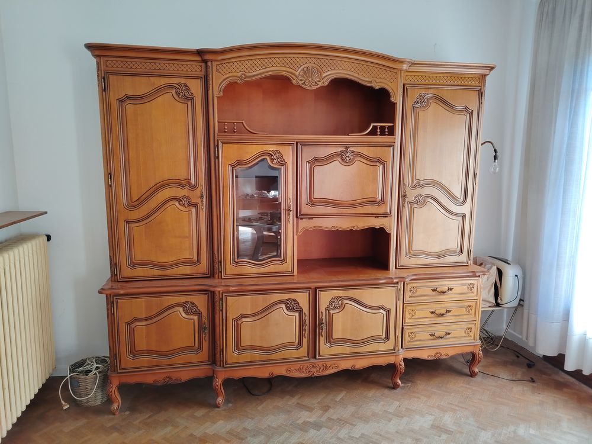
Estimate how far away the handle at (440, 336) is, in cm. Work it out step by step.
Edge pixels: (429, 335), (451, 333)
Actual size ≈ 15.6 cm
Size in the image = sqrt((451 - 429)^2 + (335 - 333)^2) = 22 px
Focal length ≈ 410 px
Distance from the camera = focal length * actual size / size in the image = 410 * 15.6 / 22 = 290.7 cm
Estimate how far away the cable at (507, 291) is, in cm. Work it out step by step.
Edge pixels: (509, 271), (509, 307)
Actual size ≈ 28.9 cm
Size in the image = 307 - 271 = 36 px
Distance from the camera = focal length * actual size / size in the image = 410 * 28.9 / 36 = 329.1 cm
